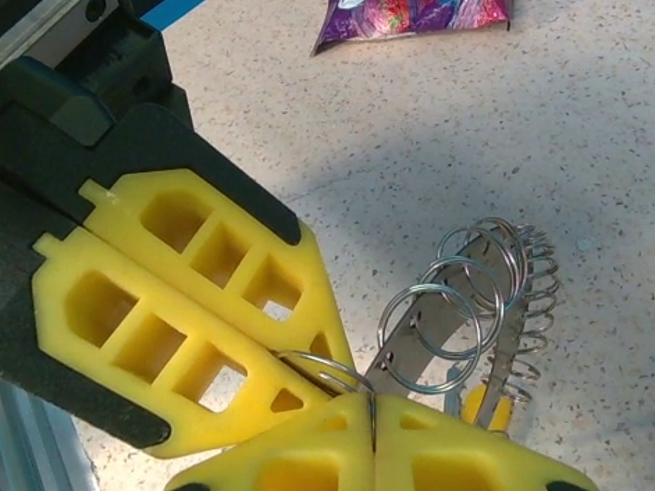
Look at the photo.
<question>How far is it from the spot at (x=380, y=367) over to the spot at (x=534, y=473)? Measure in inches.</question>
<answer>2.0 in</answer>
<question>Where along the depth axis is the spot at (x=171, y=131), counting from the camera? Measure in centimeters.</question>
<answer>10.3 cm</answer>
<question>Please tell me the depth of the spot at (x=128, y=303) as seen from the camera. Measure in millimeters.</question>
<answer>103 mm</answer>
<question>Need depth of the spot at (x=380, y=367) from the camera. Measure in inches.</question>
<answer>4.5 in</answer>
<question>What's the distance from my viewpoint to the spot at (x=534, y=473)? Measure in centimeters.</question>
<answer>6.5 cm</answer>
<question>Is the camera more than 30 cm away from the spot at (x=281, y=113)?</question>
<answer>yes</answer>
